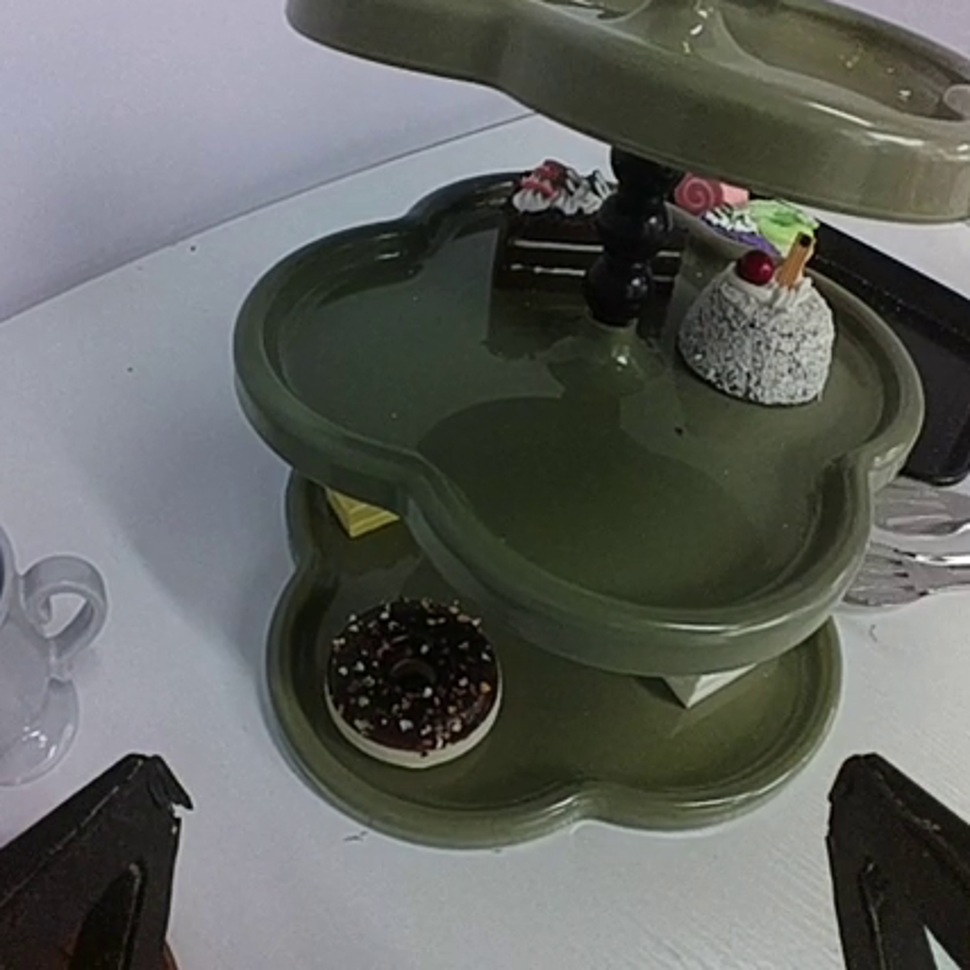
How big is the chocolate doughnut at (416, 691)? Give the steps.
Real size ≈ 6.7 cm
Edges: (325, 682), (500, 682)
Size in the image = 500 − 325 = 175 px
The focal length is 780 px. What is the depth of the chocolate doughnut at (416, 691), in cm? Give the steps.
Depth = focal length × real size ÷ size in the image = 780 × 6.7 ÷ 175 = 29.9 cm
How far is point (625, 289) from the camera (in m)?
0.243
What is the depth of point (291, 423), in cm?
20.9
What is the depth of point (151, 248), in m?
0.557
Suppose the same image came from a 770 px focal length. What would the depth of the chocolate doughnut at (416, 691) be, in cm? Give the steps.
Depth = focal length × real size ÷ size in the image = 770 × 6.7 ÷ 175 = 29.5 cm
